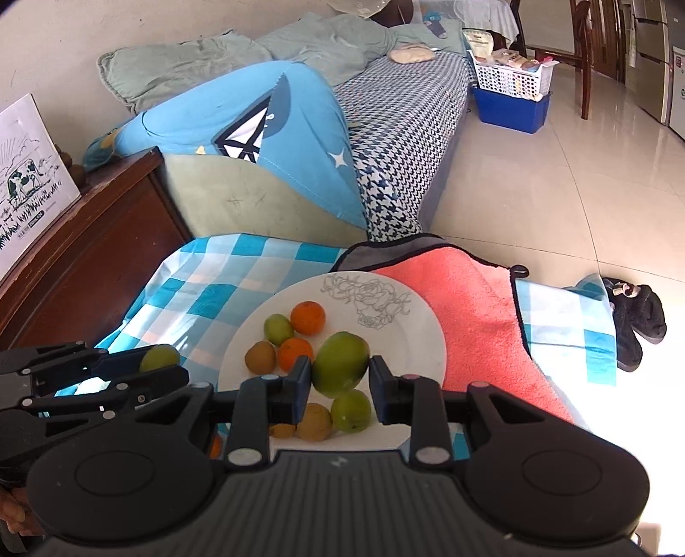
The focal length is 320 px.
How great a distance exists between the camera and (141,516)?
35 mm

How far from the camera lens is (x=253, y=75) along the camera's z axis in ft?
0.935

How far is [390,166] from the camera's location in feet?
1.659

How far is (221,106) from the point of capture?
31.4cm

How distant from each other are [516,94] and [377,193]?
1.329 meters

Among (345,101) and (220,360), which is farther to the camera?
(345,101)

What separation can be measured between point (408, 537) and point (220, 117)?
405 millimetres

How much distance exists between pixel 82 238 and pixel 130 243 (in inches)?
3.45

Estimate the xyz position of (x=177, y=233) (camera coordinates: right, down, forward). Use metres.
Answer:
(-0.277, -0.094, 0.495)

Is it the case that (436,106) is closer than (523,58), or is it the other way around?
(436,106)

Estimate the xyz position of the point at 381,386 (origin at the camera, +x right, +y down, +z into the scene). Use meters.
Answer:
(0.014, 0.033, 0.103)

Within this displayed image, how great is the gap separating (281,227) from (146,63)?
24.31 inches

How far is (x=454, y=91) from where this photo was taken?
0.975 m

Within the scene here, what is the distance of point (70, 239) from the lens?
0.304 m

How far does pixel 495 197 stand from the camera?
3.080 feet

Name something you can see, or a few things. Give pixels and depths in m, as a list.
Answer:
- dark wooden cabinet [86,257]: 0.342 m
- pink towel [467,309]: 0.256 m

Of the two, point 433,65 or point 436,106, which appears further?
point 433,65

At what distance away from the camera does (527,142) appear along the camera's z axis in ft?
3.887
